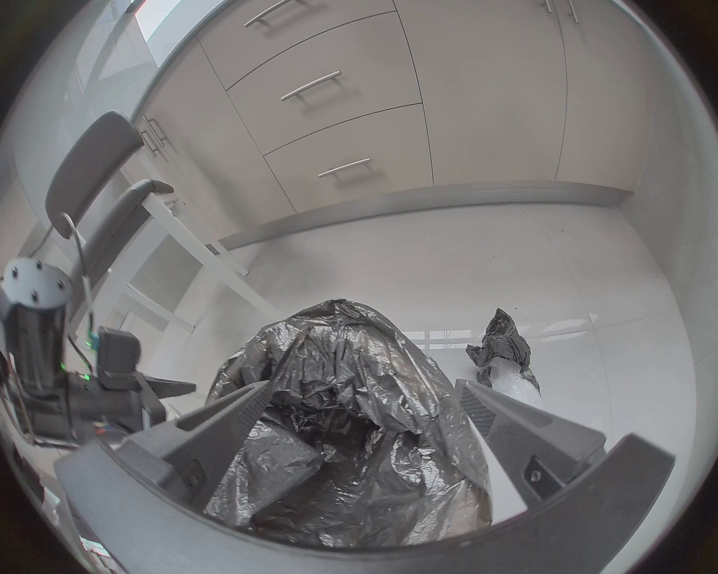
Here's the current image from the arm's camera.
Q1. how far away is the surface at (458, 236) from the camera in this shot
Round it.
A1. Along the camera's viewing axis, the surface at (458, 236) is 50 cm out.

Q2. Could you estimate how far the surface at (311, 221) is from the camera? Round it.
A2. Relative to the camera, the surface at (311, 221) sits at a depth of 73 cm.

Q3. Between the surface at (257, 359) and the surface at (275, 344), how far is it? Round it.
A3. The surface at (275, 344) and the surface at (257, 359) are 3 cm apart.

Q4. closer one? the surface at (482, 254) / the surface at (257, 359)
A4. Between the surface at (482, 254) and the surface at (257, 359), the lens is nearest to the surface at (257, 359).

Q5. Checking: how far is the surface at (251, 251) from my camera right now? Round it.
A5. From the viewpoint of this photo, the surface at (251, 251) is 84 cm away.

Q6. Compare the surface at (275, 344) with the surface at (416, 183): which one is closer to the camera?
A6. Of the surface at (416, 183) and the surface at (275, 344), the one nearer the lens is the surface at (275, 344).

